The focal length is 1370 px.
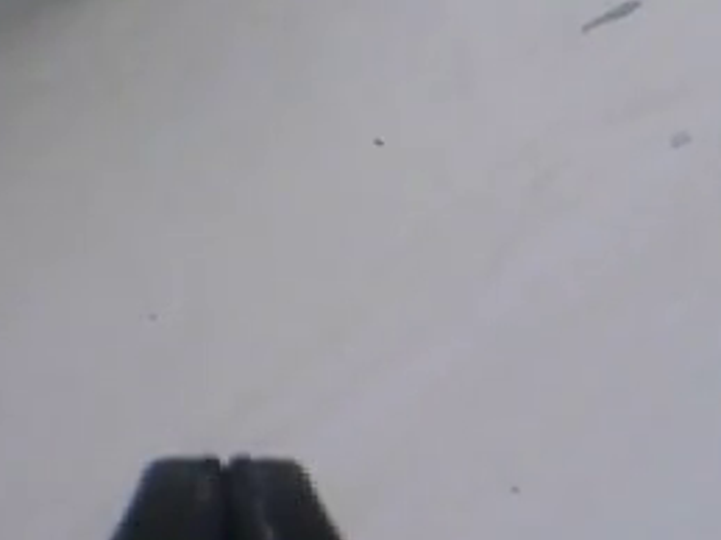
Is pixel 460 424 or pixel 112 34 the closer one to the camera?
pixel 112 34

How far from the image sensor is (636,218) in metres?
0.313

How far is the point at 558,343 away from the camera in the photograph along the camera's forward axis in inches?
12.36

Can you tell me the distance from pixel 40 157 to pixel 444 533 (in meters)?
0.124

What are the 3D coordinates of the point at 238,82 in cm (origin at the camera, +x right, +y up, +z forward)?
(-2.5, 3.9, 28.2)

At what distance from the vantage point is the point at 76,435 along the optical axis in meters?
0.289

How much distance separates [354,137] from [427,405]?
6.2cm

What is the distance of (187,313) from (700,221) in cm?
11.7

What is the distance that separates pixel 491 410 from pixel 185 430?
6.9cm

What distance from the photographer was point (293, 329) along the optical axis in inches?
11.69

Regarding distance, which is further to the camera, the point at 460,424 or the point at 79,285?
the point at 460,424

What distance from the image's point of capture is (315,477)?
305 millimetres

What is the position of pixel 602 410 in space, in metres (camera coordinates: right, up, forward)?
(0.054, -0.032, 0.320)

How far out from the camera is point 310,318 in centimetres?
29.7

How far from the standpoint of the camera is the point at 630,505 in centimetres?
32.7

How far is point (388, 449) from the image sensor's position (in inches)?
12.15

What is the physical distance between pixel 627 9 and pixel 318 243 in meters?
0.084

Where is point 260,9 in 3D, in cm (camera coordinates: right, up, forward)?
(-2.1, 5.4, 28.0)

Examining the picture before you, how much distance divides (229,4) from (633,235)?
10.5 centimetres

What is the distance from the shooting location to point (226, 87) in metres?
0.282
